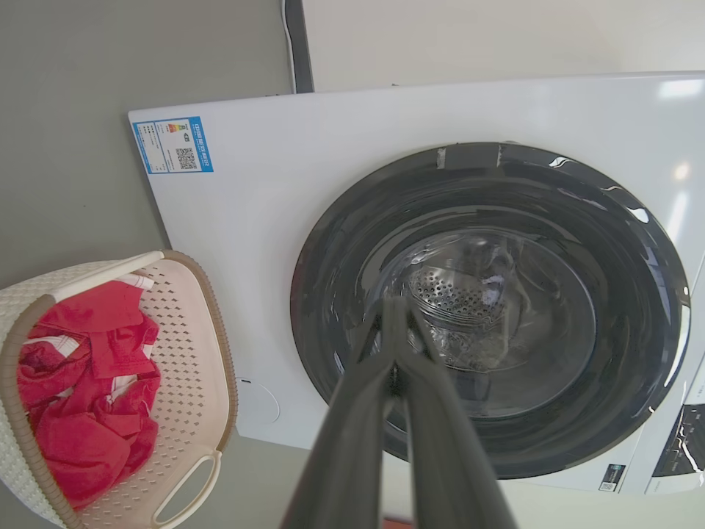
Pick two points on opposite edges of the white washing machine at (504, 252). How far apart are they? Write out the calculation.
Actual size ≈ 48.8 cm
Opposite edges: (498, 82), (514, 478)
Apparent size = √((514 - 498)² + (478 - 82)²) = 396 px
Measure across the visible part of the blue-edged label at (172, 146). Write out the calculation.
Actual size ≈ 6.2 cm
Opposite edges: (170, 119), (175, 172)
Apparent size = √((175 - 170)² + (172 - 119)²) = 53 px
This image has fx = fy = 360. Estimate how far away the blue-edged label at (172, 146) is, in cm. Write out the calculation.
Depth = focal length · actual size / apparent size = 360 · 6.2 / 53 = 42.1 cm
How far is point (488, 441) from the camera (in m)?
0.511
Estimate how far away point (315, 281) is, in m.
0.452
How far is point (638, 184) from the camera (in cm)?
38.2
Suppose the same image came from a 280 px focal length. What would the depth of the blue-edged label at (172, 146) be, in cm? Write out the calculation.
Depth = focal length · actual size / apparent size = 280 · 6.2 / 53 = 32.8 cm
